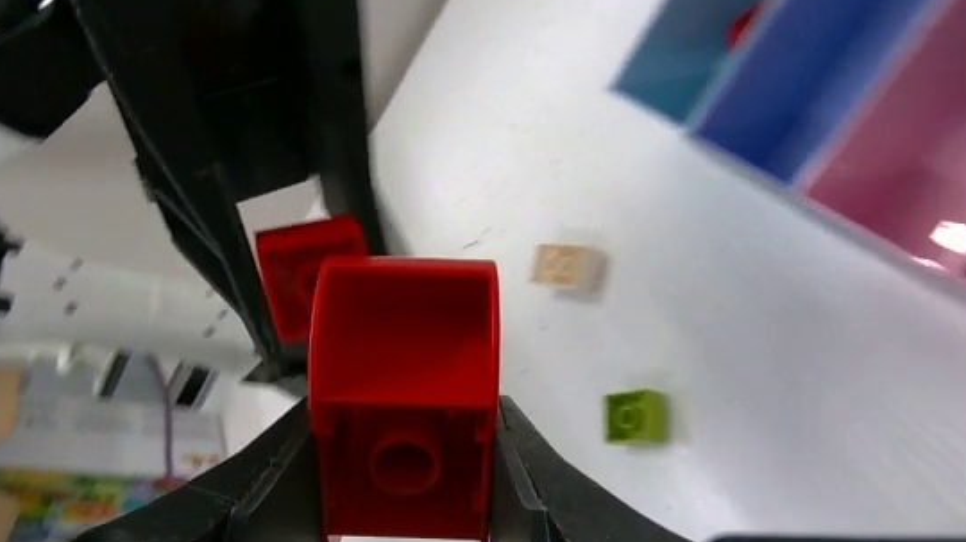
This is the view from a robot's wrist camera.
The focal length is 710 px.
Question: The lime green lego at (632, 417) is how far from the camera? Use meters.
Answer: It's roughly 0.434 meters from the lens.

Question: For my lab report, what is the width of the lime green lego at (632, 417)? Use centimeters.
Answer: Approximately 3.8 centimeters.

